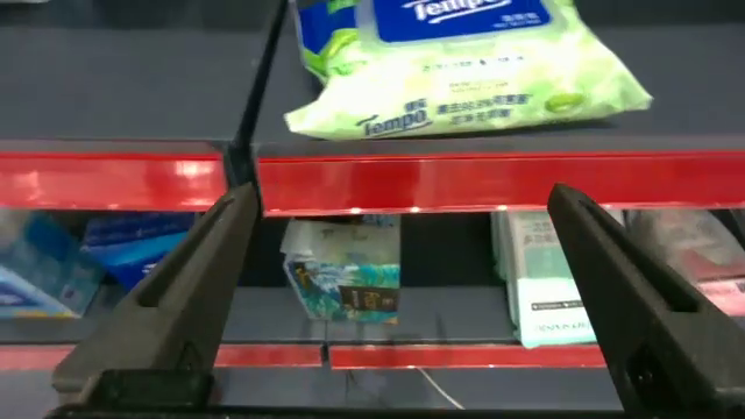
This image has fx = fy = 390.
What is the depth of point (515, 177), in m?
0.229
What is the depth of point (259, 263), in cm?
64.4
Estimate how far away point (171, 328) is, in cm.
7.3
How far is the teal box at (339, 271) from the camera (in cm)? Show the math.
Actual span ≈ 13.4 cm
Edges: (285, 270), (399, 273)
Apparent span = √((399 − 285)² + (273 − 270)²) = 114 px
Distance from the camera = focal length × actual span / apparent span = 390 × 13.4 / 114 = 45.8 cm
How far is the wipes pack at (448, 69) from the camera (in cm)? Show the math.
Actual span ≈ 18.2 cm
Edges: (310, 69), (628, 69)
Apparent span = 628 − 310 = 318 px
Distance from the camera = focal length × actual span / apparent span = 390 × 18.2 / 318 = 22.3 cm
